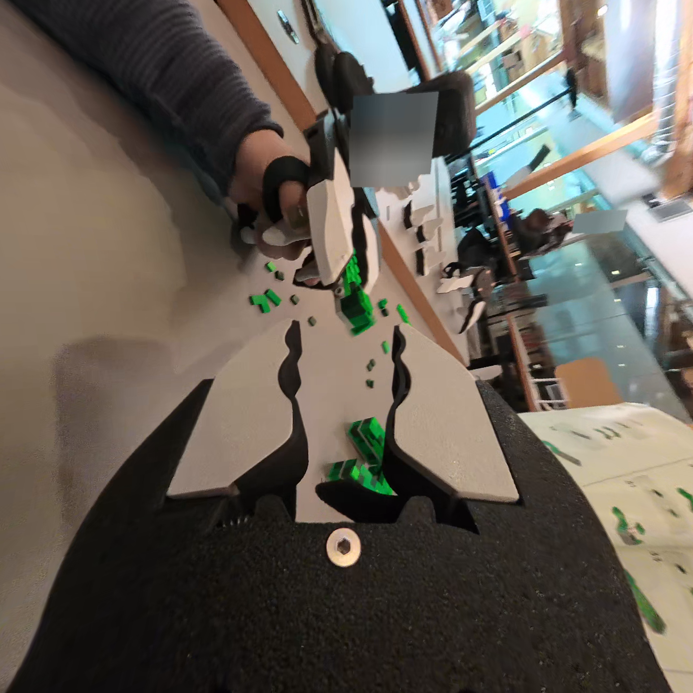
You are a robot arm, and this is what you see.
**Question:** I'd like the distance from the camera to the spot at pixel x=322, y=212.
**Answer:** approx. 15.0 centimeters

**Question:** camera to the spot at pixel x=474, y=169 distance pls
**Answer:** approx. 375.2 centimeters

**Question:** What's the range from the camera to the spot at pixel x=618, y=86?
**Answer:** approx. 369.7 centimeters

